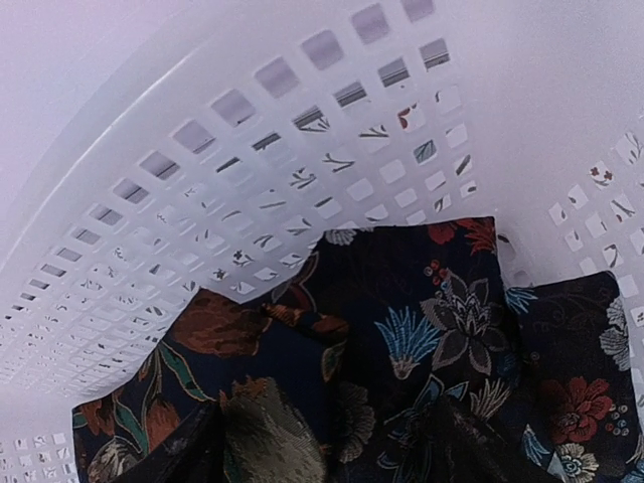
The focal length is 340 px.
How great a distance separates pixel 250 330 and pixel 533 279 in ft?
0.328

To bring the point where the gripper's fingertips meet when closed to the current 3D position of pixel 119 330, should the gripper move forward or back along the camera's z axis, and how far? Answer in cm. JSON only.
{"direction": "forward", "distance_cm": 2.3}

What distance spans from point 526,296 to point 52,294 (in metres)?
0.149

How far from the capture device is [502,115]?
80mm

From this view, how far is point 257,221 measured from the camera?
92 millimetres

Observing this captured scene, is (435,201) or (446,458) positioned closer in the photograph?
(446,458)

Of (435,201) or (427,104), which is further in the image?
(435,201)

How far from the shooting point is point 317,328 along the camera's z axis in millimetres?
98

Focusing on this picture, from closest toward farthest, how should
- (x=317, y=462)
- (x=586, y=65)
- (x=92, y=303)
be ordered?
(x=586, y=65), (x=317, y=462), (x=92, y=303)

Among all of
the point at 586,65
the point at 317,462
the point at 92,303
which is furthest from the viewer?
the point at 92,303

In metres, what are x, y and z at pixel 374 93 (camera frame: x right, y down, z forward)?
(0.011, -0.032, 0.069)

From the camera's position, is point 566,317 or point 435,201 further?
point 435,201

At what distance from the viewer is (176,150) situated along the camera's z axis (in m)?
0.067

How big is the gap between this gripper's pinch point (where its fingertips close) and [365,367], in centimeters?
1.9

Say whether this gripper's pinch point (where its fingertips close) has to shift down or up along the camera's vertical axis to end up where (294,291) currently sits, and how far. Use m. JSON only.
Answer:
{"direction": "up", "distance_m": 0.036}

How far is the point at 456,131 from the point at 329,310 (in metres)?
0.063

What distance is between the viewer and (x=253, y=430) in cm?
8.6

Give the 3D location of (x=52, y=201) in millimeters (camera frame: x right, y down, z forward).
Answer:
(-65, -9, 65)

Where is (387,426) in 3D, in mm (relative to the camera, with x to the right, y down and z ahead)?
(18, 53, 87)

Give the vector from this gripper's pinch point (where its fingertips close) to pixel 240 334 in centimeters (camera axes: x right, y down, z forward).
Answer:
(-2.6, -2.4, 0.5)

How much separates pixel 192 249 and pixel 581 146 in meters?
0.112

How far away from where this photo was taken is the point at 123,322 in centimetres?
11.3

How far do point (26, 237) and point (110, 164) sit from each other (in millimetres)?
38

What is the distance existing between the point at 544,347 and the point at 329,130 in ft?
0.276

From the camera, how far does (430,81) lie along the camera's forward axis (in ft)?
0.229

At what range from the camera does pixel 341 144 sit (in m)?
0.079

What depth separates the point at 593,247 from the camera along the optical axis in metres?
0.084
